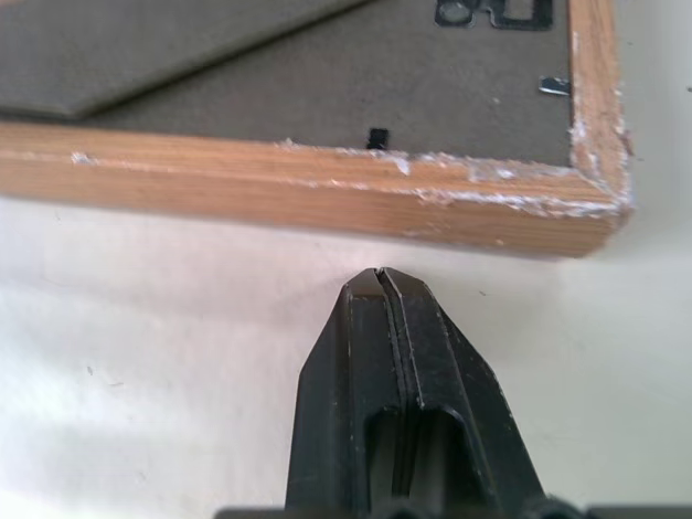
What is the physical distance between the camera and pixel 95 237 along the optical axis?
11.6 centimetres

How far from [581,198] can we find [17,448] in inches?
5.40

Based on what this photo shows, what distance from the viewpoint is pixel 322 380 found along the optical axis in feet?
0.22

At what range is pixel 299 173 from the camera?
0.09 m

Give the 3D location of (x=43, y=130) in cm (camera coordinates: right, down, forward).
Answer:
(-7.2, -3.1, 10.3)

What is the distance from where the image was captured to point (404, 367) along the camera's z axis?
64 millimetres

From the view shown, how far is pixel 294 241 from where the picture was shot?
0.11m

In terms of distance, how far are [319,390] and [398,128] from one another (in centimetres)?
5.9

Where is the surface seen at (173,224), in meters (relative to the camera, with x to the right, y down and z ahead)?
(-0.045, -0.009, 0.115)

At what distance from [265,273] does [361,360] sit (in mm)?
50

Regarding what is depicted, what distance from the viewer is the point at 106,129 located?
0.10 m

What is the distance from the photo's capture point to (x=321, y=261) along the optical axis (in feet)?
0.35

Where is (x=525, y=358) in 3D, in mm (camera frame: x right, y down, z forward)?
(40, 22, 96)

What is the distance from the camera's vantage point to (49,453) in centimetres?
10.3

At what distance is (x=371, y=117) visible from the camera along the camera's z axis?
0.10 m

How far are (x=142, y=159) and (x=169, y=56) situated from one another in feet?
0.10

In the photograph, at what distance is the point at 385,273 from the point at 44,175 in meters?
0.09

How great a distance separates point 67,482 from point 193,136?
8.7 centimetres
